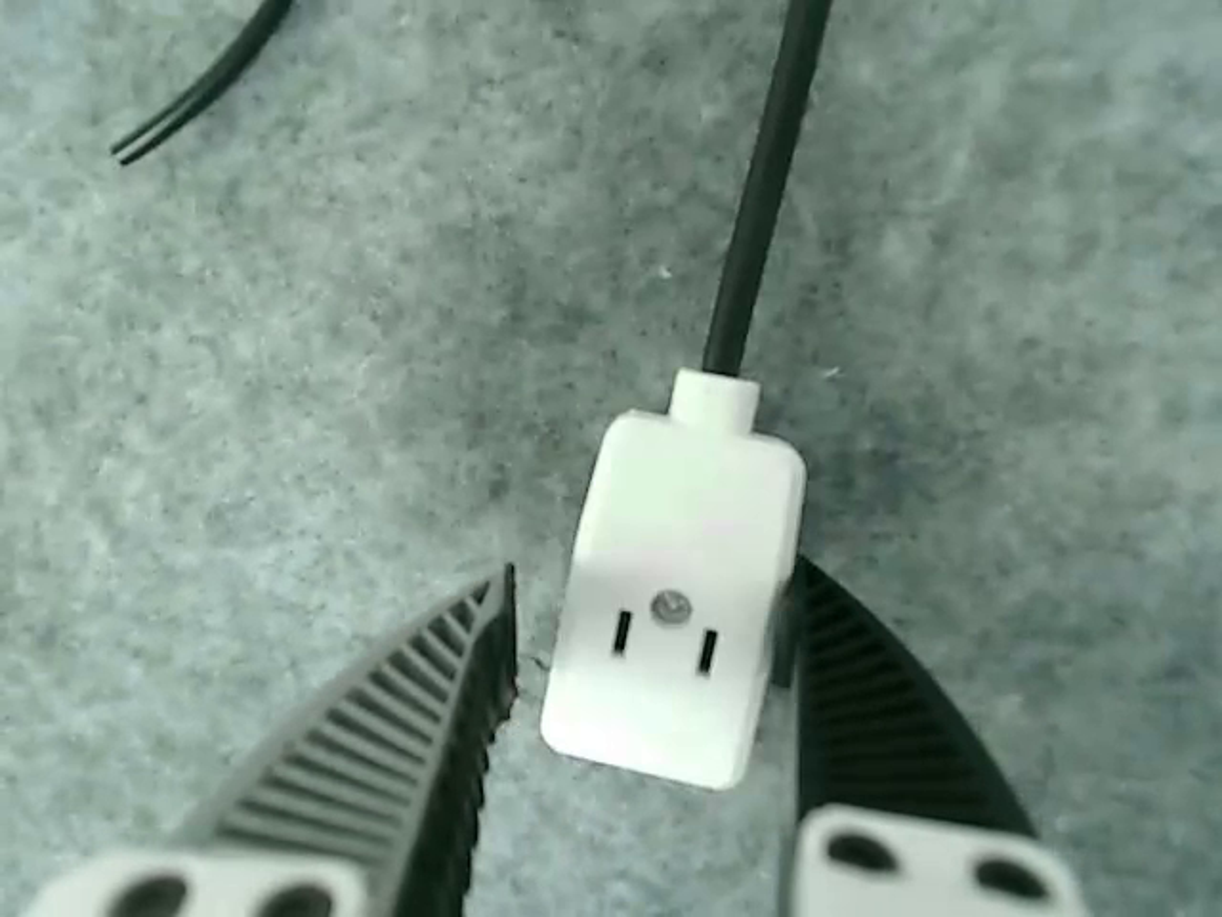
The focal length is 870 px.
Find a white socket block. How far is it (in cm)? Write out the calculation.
Location: (694, 501)
Endpoints: (635, 771), (724, 376)
Span in the image = sqrt((724 - 635)**2 + (771 - 376)**2) = 405 px
Real span ~ 5.0 cm
Depth = focal length * real span / span in the image = 870 * 5.0 / 405 = 10.7 cm
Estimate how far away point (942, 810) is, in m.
0.080
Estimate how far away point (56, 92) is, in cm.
11.8
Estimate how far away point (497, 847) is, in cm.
13.1
